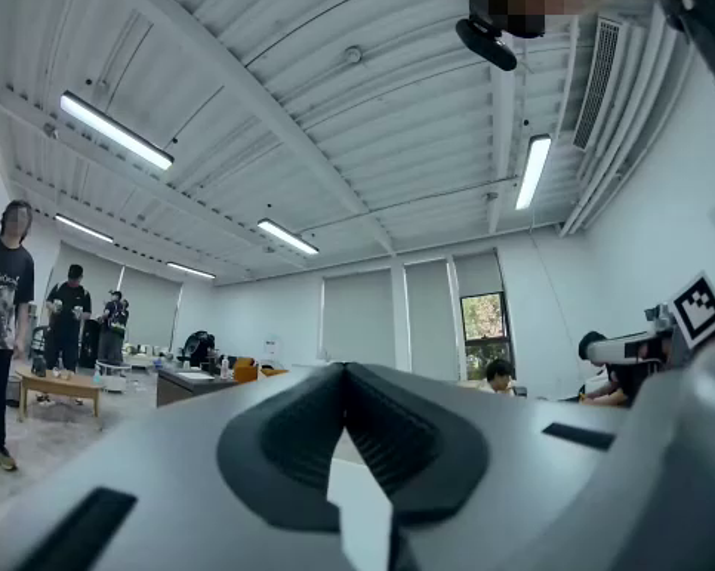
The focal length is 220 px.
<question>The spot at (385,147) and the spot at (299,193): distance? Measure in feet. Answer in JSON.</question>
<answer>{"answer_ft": 3.9}</answer>
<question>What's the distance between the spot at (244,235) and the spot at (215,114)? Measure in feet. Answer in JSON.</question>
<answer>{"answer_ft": 7.0}</answer>
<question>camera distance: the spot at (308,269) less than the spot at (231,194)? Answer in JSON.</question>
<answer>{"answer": false}</answer>
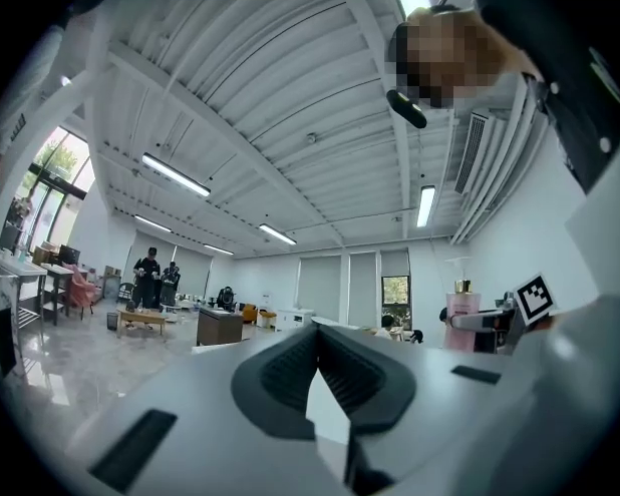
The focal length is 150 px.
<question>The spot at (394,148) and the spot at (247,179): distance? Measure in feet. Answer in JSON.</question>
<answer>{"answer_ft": 7.2}</answer>
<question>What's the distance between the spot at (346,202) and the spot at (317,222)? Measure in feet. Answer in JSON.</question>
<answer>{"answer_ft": 2.4}</answer>
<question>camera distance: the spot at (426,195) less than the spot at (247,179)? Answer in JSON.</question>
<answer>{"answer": true}</answer>
